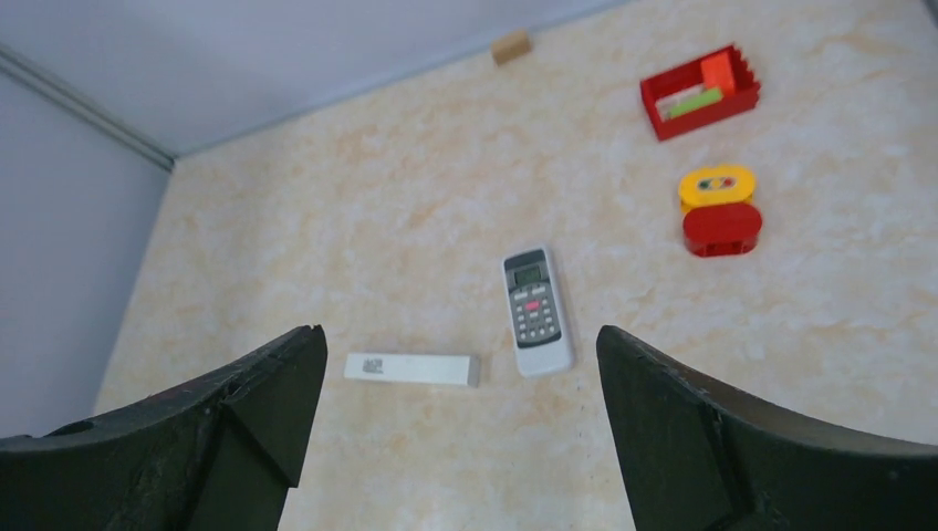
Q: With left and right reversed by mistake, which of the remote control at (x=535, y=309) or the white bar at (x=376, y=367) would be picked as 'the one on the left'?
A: the remote control
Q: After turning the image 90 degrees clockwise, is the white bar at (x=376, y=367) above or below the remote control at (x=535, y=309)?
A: above
